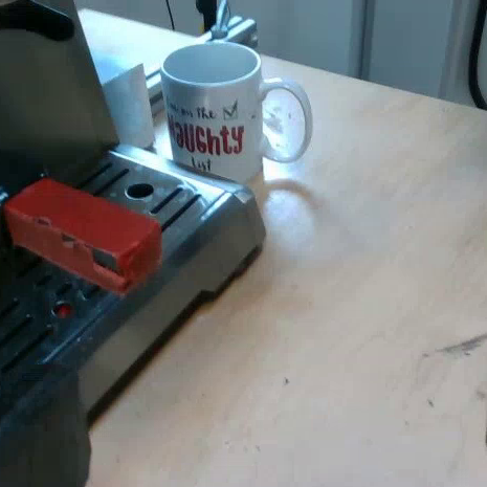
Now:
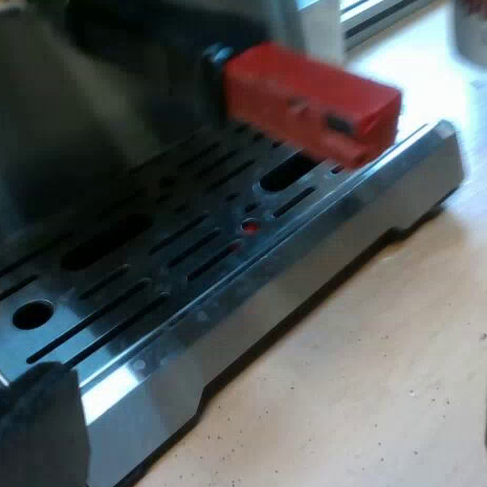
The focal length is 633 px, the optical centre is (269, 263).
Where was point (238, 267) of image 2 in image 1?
[52, 353]
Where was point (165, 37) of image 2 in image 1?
out of view
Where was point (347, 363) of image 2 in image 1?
[168, 426]
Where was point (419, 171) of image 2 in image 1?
[219, 239]
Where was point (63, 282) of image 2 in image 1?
out of view
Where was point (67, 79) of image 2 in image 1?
out of view
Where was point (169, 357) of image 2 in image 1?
out of view
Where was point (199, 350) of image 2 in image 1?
hidden
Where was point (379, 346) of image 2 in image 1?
[197, 404]
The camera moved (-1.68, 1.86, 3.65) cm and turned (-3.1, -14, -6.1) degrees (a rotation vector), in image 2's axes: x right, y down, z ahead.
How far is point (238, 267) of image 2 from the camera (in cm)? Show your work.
In image 1: (52, 353)
Lens distortion: small
With the camera's turn undone = (52, 353) rotated by (3.1, 14, 6.1) degrees = (209, 300)
Parallax in y = 300 − 267 = 33 px
Pixels from centre = 300 − 263 = 37 px
Depth = (focal length × move down − pixels from centre × move ahead) ÷ parallax = (633 × 1.86 − 37 × 3.65) ÷ 33 = (1177.38 − 135.05) ÷ 33 = 1042.33 ÷ 33 = 31.6 cm
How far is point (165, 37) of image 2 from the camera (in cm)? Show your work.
In image 1: out of view, so can't triangulate
Estimated depth ≈ 17.8 cm
